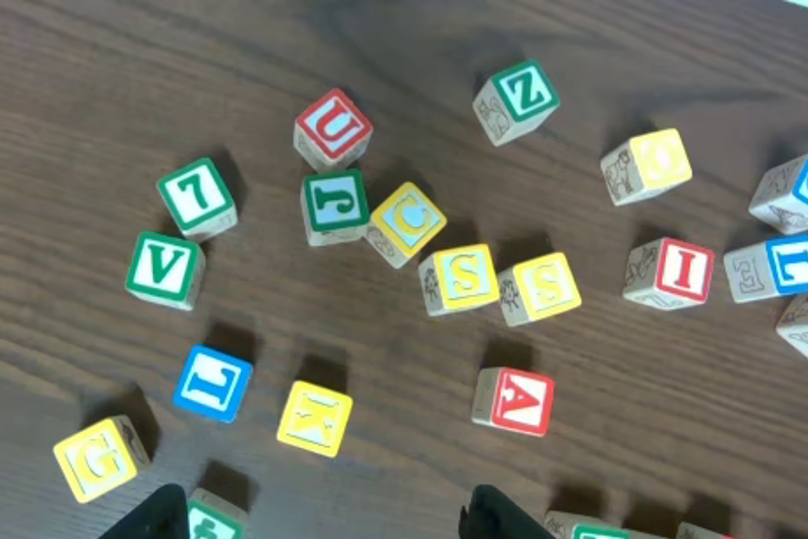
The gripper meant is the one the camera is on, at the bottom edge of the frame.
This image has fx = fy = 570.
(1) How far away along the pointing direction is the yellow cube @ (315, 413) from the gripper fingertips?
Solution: 15.5 cm from the fingertips.
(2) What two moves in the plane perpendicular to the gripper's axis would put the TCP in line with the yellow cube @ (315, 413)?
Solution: Go 0.3 cm left and 9.0 cm down.
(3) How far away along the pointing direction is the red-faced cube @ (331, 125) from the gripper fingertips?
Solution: 23.6 cm from the fingertips.
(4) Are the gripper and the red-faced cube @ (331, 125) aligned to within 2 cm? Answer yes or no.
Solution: no
